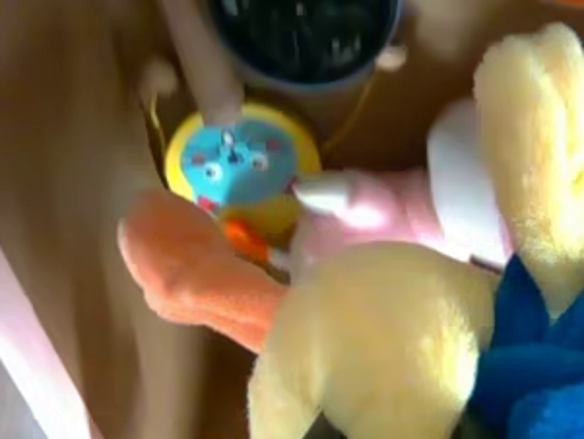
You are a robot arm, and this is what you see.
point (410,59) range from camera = 19.4 centimeters
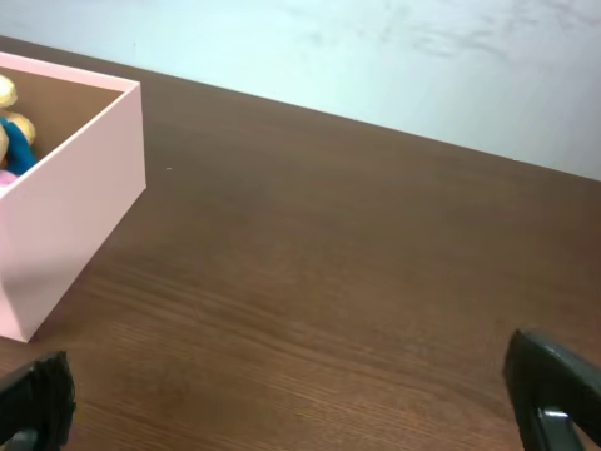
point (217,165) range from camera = 43.5 centimeters
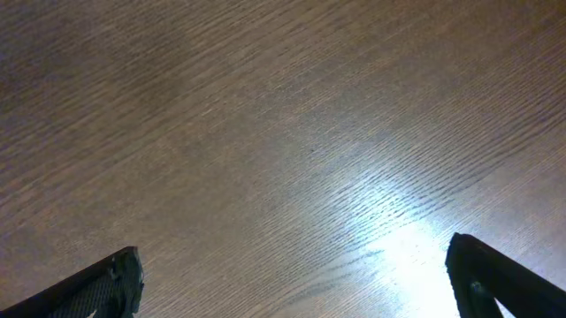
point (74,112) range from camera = 16.9 centimeters
